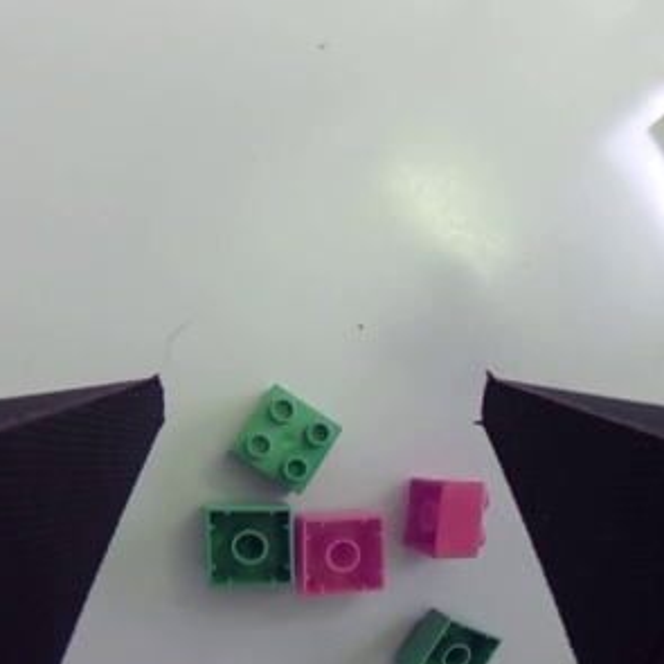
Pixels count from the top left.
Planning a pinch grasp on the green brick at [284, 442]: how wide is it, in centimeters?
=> 3.0cm.
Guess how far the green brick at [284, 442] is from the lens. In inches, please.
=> 7.1in.
